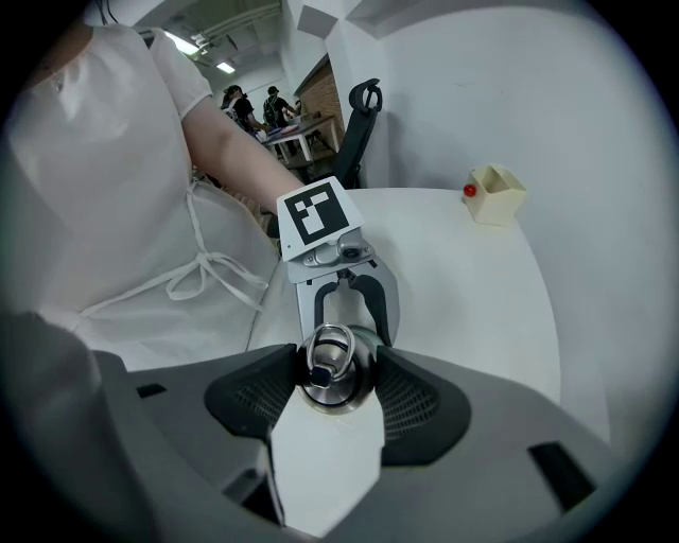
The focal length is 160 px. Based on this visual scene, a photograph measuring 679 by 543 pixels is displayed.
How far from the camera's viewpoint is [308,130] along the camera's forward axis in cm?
167.6

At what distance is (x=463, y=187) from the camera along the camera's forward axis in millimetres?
567

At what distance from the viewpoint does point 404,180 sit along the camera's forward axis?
97.2 centimetres

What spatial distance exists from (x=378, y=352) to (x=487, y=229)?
419 mm

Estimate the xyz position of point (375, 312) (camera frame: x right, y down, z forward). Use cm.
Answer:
(4.7, 5.8, 20.6)

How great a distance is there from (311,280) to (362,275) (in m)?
0.061

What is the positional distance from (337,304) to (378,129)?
49.87 inches

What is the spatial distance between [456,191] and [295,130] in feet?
7.509

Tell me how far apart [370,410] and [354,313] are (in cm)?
16.3

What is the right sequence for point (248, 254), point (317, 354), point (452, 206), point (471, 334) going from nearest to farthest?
point (317, 354) < point (471, 334) < point (248, 254) < point (452, 206)

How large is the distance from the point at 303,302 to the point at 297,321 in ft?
0.445

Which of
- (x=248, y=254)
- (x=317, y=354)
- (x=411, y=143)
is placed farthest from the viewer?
(x=411, y=143)

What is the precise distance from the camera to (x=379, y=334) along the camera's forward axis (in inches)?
7.27

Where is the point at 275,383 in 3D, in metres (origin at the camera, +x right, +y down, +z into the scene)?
(-0.033, 0.059, 0.069)

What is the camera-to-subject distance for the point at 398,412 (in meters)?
0.063

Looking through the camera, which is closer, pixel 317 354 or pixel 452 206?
pixel 317 354

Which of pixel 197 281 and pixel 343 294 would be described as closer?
pixel 197 281

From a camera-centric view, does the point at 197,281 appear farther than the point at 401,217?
No

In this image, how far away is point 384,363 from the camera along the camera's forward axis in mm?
83

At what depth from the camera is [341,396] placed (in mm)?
83

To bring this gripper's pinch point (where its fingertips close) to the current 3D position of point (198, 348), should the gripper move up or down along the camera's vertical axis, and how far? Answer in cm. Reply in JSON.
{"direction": "down", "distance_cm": 6.9}

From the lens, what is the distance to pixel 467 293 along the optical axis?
0.806ft

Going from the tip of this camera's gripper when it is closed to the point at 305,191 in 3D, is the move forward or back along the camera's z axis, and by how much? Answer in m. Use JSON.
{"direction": "forward", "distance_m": 0.052}

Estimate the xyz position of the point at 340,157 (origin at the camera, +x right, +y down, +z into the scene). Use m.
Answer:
(0.000, -0.602, 0.766)

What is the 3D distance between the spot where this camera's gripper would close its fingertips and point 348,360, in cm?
2.3

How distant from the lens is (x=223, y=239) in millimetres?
226

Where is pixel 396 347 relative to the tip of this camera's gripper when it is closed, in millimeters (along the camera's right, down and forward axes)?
(97, 73, 127)
